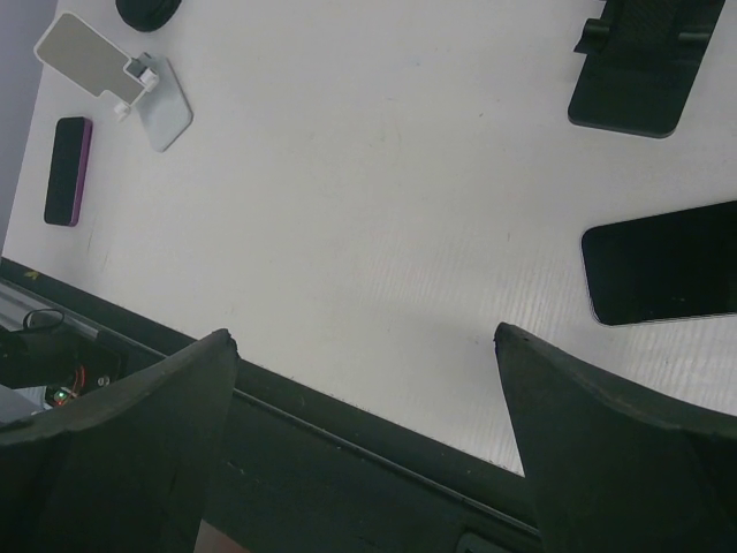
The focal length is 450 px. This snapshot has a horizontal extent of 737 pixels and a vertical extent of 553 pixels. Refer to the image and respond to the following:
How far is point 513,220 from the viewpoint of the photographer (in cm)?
33.9

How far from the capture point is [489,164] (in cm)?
35.0

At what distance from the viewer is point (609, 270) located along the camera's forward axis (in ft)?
0.99

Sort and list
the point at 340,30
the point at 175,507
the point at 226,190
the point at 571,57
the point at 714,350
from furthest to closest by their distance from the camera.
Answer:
1. the point at 226,190
2. the point at 340,30
3. the point at 571,57
4. the point at 714,350
5. the point at 175,507

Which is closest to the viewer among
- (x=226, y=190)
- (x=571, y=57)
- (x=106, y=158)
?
(x=571, y=57)

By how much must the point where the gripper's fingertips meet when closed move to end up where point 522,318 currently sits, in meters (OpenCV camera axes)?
(0.114, 0.009, 0.181)

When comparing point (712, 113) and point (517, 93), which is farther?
point (517, 93)

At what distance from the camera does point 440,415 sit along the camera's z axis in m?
0.35

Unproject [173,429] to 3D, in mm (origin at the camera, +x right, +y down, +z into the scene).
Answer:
(-44, 33, 101)

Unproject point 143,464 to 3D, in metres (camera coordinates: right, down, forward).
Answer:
(-0.045, 0.036, 0.088)

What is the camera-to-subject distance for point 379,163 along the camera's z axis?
0.39 metres

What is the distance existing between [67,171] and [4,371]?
0.28 metres

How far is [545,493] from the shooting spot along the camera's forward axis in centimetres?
10.9

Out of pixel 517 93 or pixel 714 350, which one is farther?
pixel 517 93

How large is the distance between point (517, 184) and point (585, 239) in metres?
0.06

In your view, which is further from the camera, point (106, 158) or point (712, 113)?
point (106, 158)

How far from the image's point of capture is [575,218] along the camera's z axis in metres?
0.32

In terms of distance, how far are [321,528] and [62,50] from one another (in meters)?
0.52

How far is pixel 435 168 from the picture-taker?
0.37 m

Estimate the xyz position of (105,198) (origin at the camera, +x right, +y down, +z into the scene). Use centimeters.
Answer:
(-33.7, -10.7, 56.8)

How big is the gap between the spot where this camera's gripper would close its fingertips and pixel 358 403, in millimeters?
251

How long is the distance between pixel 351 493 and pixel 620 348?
24.0cm

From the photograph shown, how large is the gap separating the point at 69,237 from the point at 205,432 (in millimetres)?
606

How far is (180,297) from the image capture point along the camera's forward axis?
0.49m

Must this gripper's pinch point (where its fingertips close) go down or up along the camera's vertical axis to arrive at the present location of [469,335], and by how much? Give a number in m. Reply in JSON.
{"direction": "down", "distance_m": 0.023}

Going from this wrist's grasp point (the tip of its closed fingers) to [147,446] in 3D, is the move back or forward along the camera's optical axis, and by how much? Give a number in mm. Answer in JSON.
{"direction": "back", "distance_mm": 60}

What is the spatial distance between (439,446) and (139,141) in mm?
492
